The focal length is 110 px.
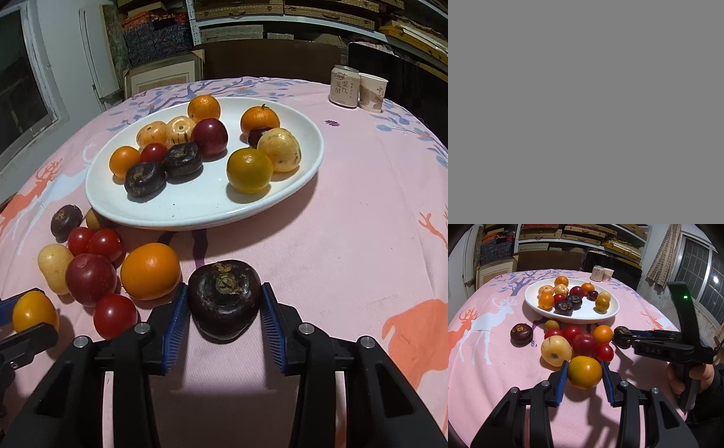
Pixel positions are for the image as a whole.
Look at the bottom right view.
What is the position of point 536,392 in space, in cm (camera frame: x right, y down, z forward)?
(-3.5, 4.0, 6.4)

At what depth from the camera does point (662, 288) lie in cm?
114.3

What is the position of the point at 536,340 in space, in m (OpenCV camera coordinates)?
(-0.083, 0.005, 0.170)

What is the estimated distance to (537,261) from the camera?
961 mm

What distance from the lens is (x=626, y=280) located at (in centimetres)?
142.2

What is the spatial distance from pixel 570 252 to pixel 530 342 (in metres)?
1.389

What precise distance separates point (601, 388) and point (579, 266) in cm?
146.3

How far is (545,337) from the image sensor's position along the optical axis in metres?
0.158

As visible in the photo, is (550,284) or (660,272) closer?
(550,284)

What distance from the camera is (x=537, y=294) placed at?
0.261 m

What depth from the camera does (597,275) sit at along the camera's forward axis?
1.684 ft

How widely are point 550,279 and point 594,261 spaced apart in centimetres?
113.6

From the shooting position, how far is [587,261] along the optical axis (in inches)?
42.84

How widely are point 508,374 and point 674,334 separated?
273 millimetres

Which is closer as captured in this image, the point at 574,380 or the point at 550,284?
the point at 574,380

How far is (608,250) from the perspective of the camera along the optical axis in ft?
3.645

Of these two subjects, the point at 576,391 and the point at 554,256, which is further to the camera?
the point at 554,256
